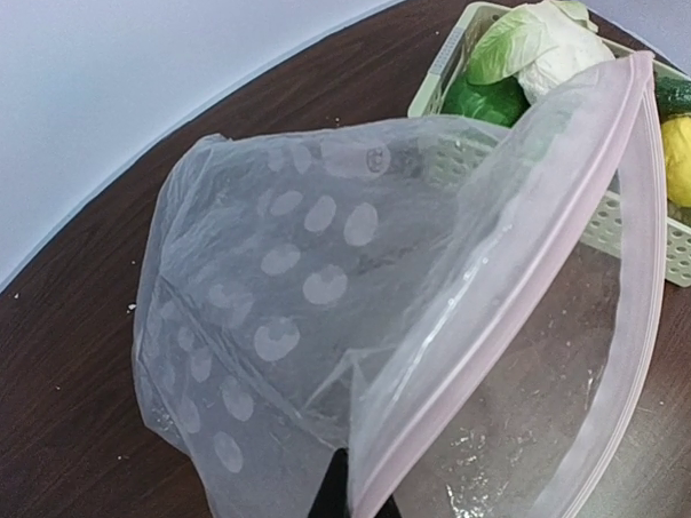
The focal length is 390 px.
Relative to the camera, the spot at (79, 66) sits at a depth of 31.0 centimeters.
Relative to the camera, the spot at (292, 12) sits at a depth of 42.8 centimeters.
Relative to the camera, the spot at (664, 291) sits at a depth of 25.8 centimeters.
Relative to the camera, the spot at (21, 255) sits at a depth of 39.1 centimeters.
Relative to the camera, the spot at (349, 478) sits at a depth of 7.4 centimeters.
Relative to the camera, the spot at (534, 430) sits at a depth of 24.5 centimeters.
